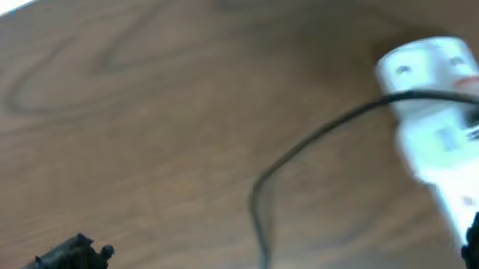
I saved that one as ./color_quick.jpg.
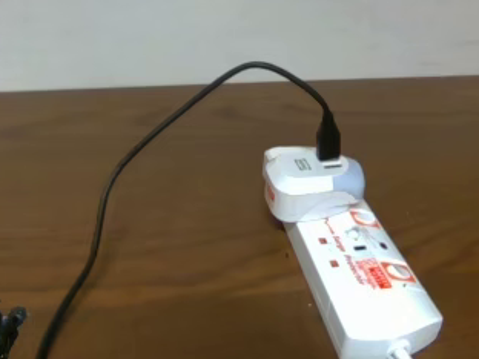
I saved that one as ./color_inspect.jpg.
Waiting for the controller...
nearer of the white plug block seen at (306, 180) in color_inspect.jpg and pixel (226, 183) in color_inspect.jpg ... The white plug block seen at (306, 180) in color_inspect.jpg
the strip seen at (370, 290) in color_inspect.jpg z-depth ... 30.6 centimeters
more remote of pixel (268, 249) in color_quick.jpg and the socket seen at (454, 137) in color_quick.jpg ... Pixel (268, 249) in color_quick.jpg
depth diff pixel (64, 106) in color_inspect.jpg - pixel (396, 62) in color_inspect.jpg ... -9.5 centimeters
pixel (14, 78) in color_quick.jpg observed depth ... 40.0 centimeters
